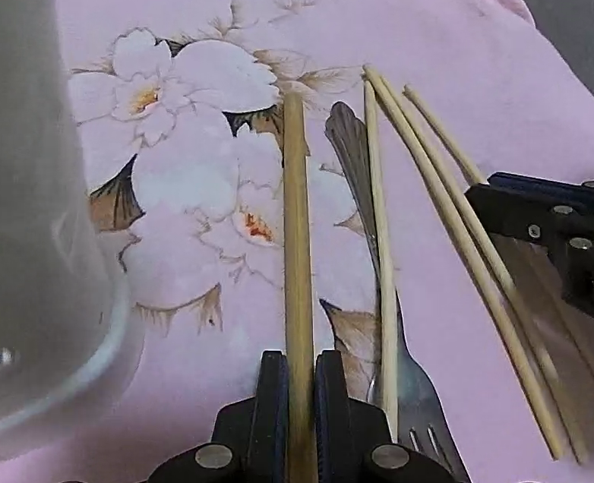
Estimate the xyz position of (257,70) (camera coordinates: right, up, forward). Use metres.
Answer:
(-0.018, 0.077, 0.201)

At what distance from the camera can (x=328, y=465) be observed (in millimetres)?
78

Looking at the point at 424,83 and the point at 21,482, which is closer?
the point at 21,482

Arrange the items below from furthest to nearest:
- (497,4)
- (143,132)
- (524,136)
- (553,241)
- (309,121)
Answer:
(497,4)
(524,136)
(309,121)
(143,132)
(553,241)

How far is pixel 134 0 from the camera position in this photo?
0.701 ft

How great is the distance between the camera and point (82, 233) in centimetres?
7.9

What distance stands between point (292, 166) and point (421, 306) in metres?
0.069

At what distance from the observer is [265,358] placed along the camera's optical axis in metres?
0.120

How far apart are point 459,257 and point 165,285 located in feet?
0.354

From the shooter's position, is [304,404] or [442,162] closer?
[304,404]

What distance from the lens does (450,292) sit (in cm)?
16.2

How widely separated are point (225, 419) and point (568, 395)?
132 millimetres

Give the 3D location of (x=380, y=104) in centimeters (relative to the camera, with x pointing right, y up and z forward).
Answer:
(3.9, 6.4, 21.0)

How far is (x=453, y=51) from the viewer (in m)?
0.246

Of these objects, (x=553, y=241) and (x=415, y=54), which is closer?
(x=553, y=241)

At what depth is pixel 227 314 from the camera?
0.451 feet

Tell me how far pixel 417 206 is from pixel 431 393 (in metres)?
0.075

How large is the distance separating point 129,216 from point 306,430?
0.089 metres

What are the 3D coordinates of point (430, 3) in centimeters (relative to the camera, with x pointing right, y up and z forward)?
(8.8, 15.7, 27.0)

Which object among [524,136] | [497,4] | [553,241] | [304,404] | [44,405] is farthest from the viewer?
[497,4]

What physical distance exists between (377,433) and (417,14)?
256 millimetres

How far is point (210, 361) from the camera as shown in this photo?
0.424 ft

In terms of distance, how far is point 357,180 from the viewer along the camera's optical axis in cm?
18.1
